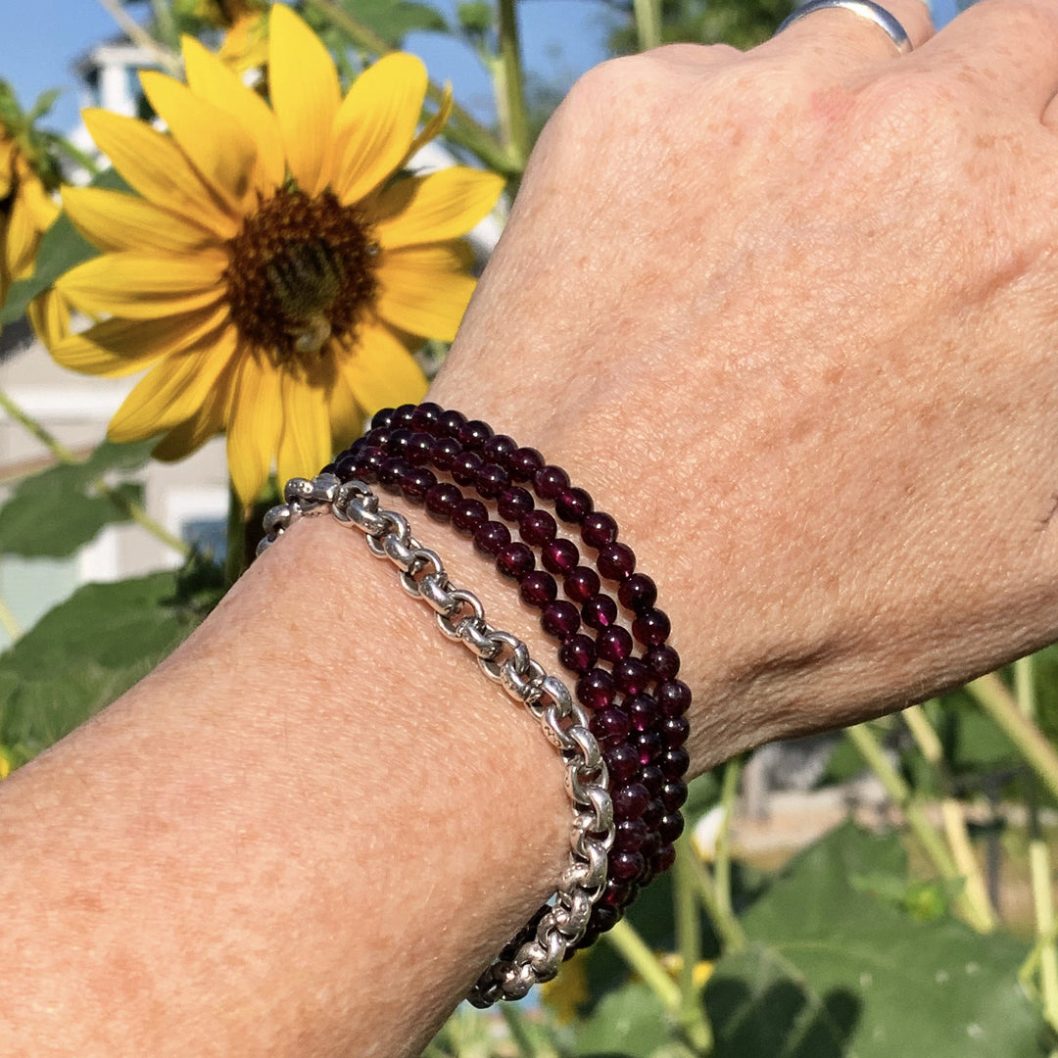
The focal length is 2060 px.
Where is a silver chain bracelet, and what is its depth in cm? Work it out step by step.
Location: (528, 690)
Edges: (362, 483), (583, 936)
Size in pixels = √((583 − 362)² + (936 − 483)²) = 504 px
Physical size ≈ 6.9 cm
Distance = focal length × physical size / size in pixels = 2060 × 6.9 / 504 = 28.2 cm
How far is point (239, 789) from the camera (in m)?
0.262
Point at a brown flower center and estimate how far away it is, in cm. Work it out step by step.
Location: (301, 274)
Edges: (268, 353), (332, 194)
Size in pixels = √((332 − 268)² + (353 − 194)²) = 171 px
Physical size ≈ 3.0 cm
Distance = focal length × physical size / size in pixels = 2060 × 3.0 / 171 = 36.1 cm
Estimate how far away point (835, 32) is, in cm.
33.3
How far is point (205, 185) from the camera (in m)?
0.347
